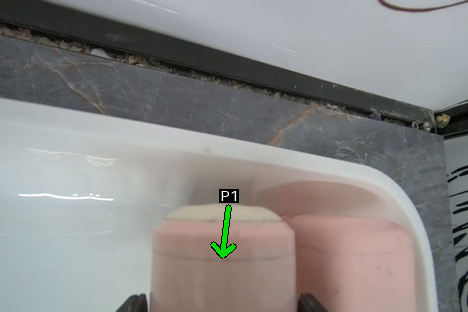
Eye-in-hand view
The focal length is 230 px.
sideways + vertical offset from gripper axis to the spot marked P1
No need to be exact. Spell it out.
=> left by zero millimetres / up by thirty-four millimetres
